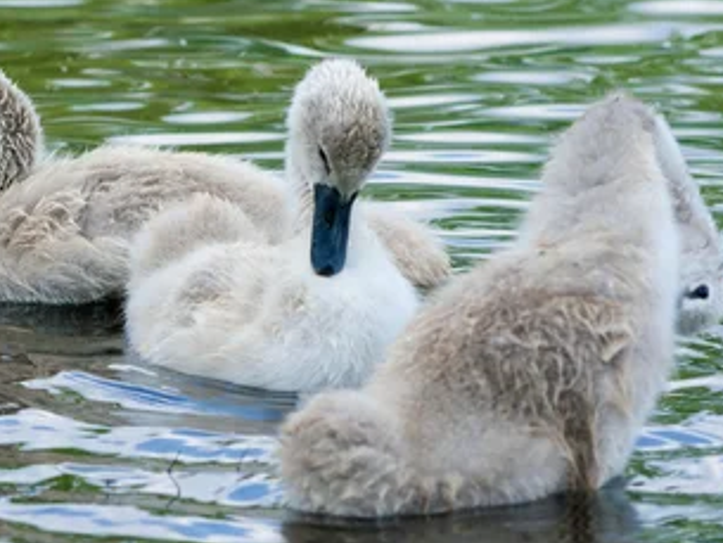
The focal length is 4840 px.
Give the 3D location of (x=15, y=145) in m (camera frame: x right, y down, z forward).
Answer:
(-1.57, -0.57, 21.90)

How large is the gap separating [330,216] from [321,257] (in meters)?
0.17

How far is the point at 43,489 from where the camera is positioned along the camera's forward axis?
49.2 feet

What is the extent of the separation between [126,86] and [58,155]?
3.18m

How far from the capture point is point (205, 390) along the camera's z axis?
17.8 metres

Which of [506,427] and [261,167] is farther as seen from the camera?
[261,167]

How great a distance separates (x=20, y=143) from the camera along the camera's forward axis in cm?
2192

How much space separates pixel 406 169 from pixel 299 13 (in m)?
7.31

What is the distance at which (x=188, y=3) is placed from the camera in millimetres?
31624

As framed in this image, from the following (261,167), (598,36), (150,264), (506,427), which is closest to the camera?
(506,427)

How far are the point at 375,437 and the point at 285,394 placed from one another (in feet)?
12.1

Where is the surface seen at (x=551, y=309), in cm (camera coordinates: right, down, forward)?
(58, 12, 1479)

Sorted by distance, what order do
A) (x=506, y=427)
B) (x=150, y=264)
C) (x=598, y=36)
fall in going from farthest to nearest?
(x=598, y=36), (x=150, y=264), (x=506, y=427)

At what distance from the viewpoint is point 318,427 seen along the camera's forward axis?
14.1m

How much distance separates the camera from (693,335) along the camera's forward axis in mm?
18363

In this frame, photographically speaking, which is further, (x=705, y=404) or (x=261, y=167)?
(x=261, y=167)

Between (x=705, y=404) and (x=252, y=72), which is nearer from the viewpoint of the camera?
(x=705, y=404)

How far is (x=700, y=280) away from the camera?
1703 centimetres

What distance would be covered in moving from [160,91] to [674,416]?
11225 mm

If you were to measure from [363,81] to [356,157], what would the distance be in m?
0.46

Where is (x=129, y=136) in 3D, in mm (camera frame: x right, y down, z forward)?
(-1222, -711, 25482)

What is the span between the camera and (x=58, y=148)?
23.5 m

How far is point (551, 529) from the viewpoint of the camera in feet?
47.0
